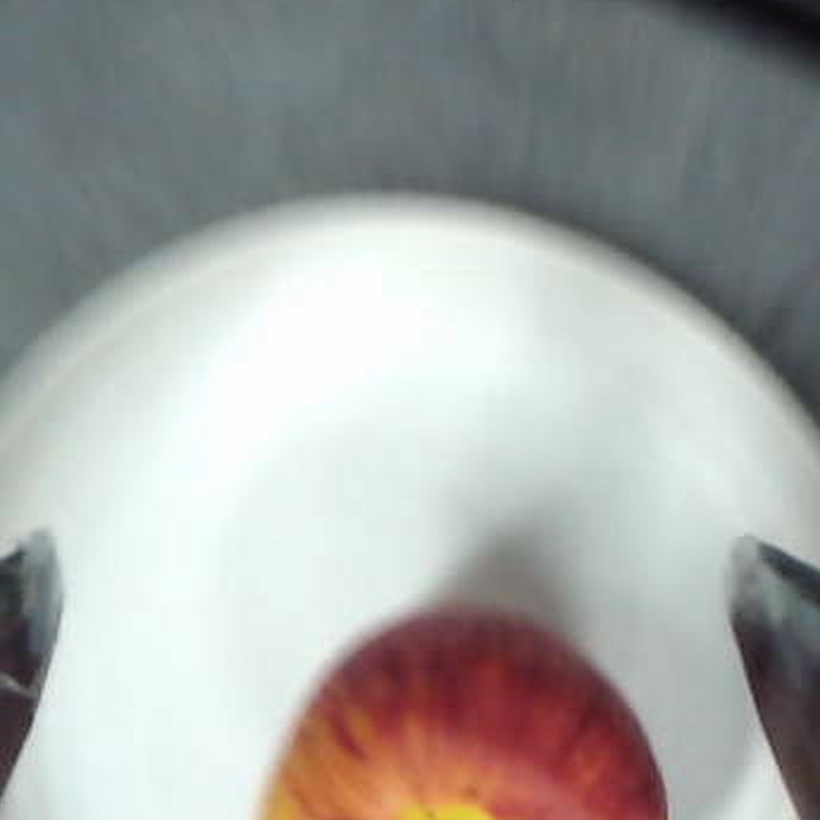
the apple left or right of hand:
right
the plate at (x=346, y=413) left or right of hand:
left
the plate along-axis offset from the jaw tips:
105 millimeters
the apple distance along gripper axis:
14 millimeters
fingers-to-apple vertical offset, gripper frame:
down by 40 millimeters
